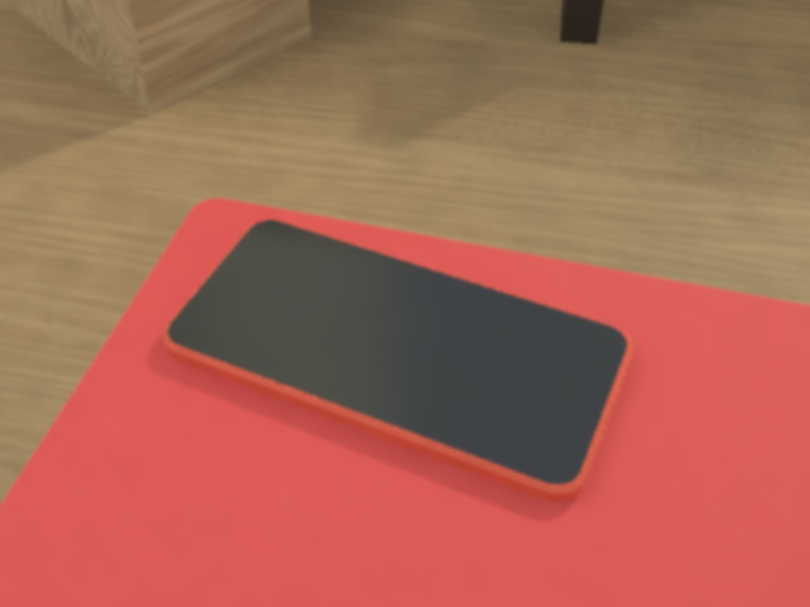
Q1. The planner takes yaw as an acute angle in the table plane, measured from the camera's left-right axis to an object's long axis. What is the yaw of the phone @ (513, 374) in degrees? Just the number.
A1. 24

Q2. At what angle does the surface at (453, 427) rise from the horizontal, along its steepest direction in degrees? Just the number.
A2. 0

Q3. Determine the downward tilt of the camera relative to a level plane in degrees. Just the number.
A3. 47

